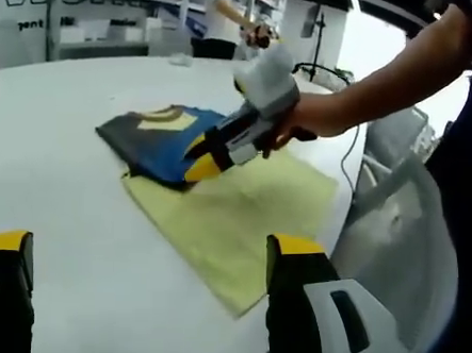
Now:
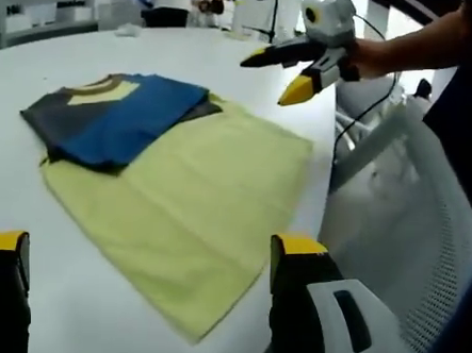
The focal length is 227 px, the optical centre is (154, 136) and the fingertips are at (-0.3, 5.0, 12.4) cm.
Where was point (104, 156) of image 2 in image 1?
[176, 176]
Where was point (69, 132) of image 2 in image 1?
[145, 152]
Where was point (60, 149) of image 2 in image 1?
[139, 166]
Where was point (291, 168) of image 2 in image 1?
[318, 200]
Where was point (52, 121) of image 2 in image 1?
[129, 141]
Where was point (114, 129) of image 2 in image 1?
[181, 154]
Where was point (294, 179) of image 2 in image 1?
[319, 209]
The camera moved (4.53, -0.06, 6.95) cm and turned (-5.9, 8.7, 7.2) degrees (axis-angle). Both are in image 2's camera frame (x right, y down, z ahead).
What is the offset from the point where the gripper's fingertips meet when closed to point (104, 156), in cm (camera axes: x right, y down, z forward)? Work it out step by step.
In image 1: (176, 176)
Lens distortion: small
Without the rotation = (176, 176) rotated by (5.9, -8.7, -7.2) degrees = (145, 151)
Disparity in x = 145 − 104 = 41 px
Pixels from centre = 145 − 154 = -9 px
Depth = (focal length × move right − pixels from centre × move ahead) / disparity = (227 × 4.53 − (-9) × 6.95) / 41 = (1028.31 − (-62.55)) / 41 = 1090.86 / 41 = 26.6 cm
Right of the camera = (x − centre x) × depth / focal length = (104 − 154) × 26.6 / 227 = -5.9 cm
Down from the camera = (y − centre y) × depth / focal length = (156 − 136) × 26.6 / 227 = 2.3 cm
Offset = (right, down, depth) − fingertips = (-5.9, 2.3, 26.6) − (-0.3, 5.0, 12.4) = (-5.6, -2.7, 14.2) cm
Would closing now pinch that exact spot? no
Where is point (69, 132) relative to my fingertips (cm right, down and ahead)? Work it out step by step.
In image 1: (145, 152)
Lens distortion: too large to triangulate
Depth ≈ 29.5 cm
Right of the camera ≈ -11.6 cm
Down from the camera ≈ -0.6 cm
Offset = (right, down, depth) − fingertips = (-11.6, -0.6, 29.5) − (-0.3, 5.0, 12.4) = (-11.3, -5.6, 17.1) cm
Would closing now pinch that exact spot? no
